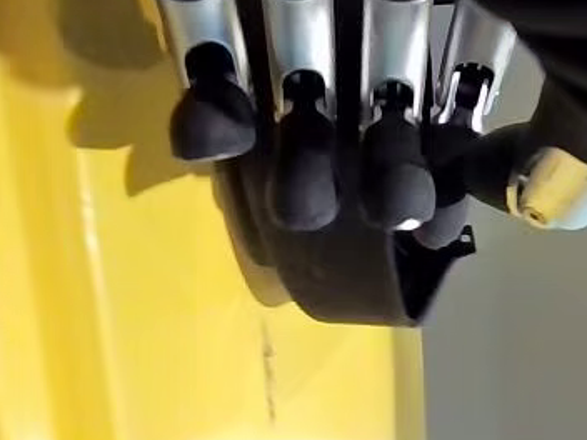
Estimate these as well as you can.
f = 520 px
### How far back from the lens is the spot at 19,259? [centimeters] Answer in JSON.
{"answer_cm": 10.3}

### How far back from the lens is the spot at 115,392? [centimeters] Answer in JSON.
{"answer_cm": 12.3}

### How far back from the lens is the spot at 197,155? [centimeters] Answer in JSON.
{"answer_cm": 10.3}

